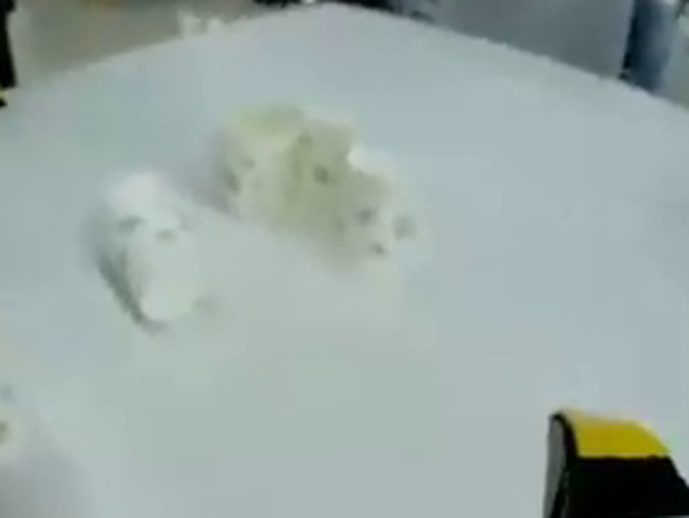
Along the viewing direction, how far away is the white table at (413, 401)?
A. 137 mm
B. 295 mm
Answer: B
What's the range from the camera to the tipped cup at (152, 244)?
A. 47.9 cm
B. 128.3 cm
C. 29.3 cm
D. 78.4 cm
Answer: C
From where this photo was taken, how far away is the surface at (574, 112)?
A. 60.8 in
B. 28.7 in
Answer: B
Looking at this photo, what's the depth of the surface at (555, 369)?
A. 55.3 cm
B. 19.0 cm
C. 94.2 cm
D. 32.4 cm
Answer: D
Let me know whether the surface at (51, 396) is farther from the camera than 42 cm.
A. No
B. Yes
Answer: A
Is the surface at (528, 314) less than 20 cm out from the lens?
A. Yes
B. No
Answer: B
